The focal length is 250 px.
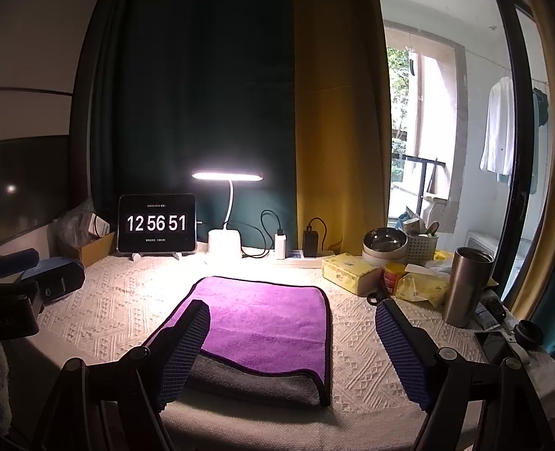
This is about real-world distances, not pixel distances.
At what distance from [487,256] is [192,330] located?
1.708ft

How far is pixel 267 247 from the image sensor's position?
2.483 ft

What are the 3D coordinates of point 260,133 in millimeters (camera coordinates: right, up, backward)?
(-48, 249, -657)

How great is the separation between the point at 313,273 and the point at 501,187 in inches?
93.78

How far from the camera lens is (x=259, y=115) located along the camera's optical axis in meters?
0.64

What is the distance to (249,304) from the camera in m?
0.49

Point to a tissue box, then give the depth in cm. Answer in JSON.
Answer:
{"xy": [349, 270], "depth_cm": 55.0}

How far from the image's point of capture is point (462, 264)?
1.208 feet

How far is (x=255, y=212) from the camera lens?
28.61 inches

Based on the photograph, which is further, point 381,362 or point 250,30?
point 250,30

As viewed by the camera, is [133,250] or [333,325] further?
[133,250]

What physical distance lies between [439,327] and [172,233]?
714 mm

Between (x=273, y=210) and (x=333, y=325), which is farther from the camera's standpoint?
(x=273, y=210)

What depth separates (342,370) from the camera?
0.32m

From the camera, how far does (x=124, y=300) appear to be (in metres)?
0.45

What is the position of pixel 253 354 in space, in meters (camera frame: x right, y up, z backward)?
(-0.039, -0.198, -0.355)

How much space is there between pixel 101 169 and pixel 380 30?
3.044ft

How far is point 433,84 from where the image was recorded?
1940 mm
